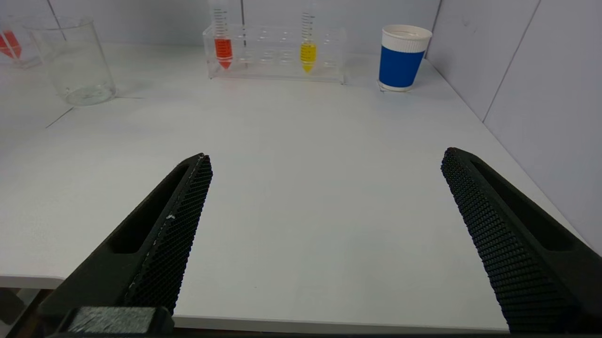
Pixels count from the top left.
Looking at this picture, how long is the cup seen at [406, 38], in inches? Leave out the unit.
4.2
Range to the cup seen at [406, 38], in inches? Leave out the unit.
17.9
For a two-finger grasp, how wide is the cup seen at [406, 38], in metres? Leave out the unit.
0.062
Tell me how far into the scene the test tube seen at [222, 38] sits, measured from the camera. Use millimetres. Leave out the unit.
514
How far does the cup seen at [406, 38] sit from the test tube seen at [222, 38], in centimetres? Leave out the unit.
29.7
